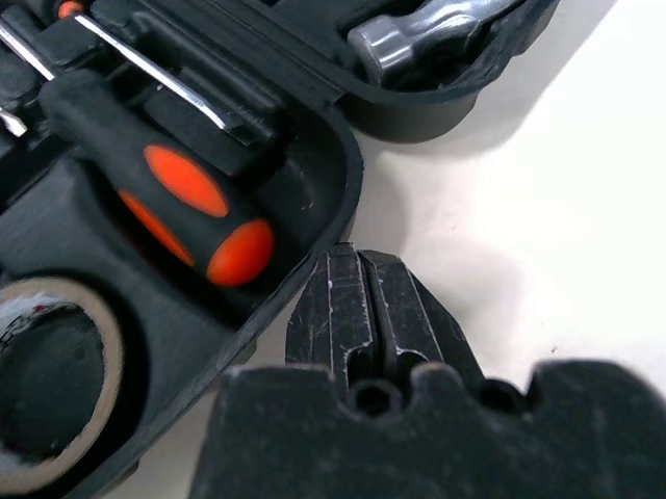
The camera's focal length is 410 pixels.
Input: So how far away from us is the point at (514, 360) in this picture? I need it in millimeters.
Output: 119 millimeters
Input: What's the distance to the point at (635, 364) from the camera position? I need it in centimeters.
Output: 11.6 centimeters
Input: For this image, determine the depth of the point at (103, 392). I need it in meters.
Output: 0.106 meters
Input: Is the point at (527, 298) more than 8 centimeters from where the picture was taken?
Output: yep
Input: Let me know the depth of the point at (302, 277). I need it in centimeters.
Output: 10.8 centimeters
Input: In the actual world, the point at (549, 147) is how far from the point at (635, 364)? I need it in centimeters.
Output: 7.1 centimeters
